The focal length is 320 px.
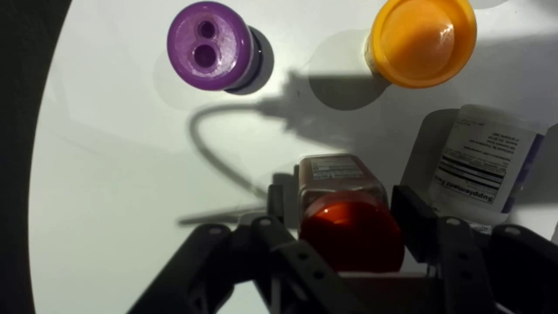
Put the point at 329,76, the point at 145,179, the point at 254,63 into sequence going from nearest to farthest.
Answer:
the point at 254,63 < the point at 329,76 < the point at 145,179

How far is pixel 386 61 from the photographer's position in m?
0.164

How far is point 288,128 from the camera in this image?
0.233m

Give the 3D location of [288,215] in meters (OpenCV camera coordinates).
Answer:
(0.006, 0.043, 0.247)

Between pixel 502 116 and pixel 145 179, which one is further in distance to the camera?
pixel 145 179

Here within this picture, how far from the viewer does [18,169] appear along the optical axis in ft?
0.844

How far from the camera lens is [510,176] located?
0.180m

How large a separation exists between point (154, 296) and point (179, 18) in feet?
0.449

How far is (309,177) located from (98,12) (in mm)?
188

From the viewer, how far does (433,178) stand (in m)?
0.214

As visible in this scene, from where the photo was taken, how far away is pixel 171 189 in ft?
0.822

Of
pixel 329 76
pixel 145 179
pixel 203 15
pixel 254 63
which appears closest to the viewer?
pixel 203 15

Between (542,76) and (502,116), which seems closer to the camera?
(502,116)

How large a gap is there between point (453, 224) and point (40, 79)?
0.933 ft

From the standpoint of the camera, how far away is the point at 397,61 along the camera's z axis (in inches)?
6.51

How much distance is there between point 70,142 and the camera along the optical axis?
24.9cm

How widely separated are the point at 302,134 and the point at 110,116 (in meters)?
0.146

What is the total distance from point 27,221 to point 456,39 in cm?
33.8

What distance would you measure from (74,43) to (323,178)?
204mm

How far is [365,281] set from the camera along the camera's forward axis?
9.4 cm

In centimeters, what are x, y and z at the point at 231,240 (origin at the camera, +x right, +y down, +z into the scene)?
(-1.8, 3.0, 11.7)

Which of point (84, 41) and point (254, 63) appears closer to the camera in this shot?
point (254, 63)

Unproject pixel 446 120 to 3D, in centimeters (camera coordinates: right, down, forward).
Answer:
(11.6, -2.7, 22.3)
